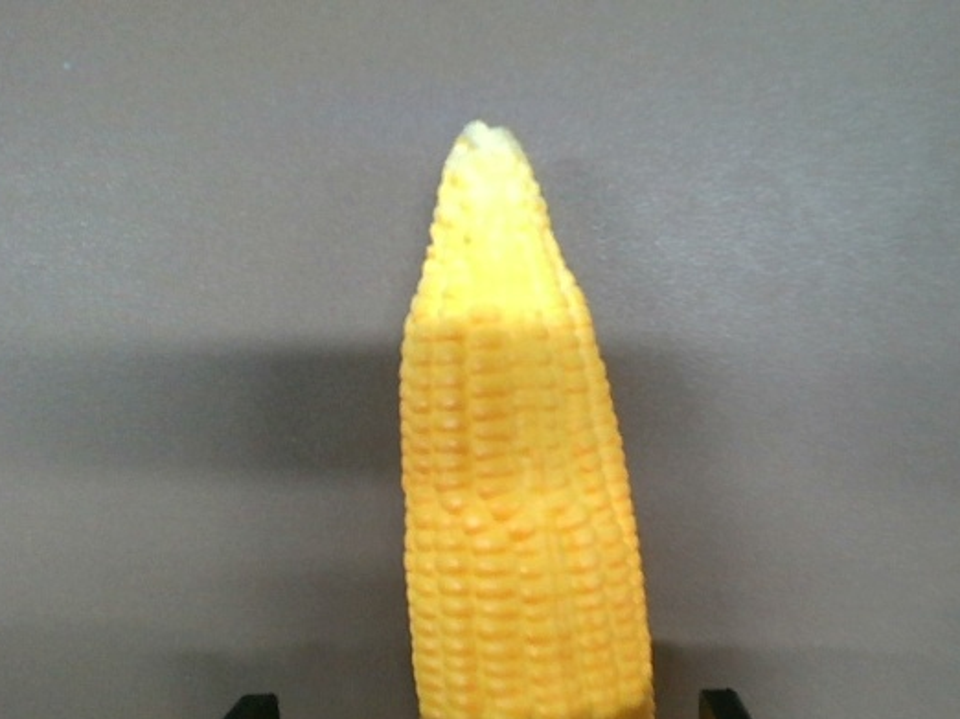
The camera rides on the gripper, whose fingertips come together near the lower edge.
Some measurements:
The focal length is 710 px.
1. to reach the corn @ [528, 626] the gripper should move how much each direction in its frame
Right by 1 cm, then up by 3 cm, then back by 3 cm.
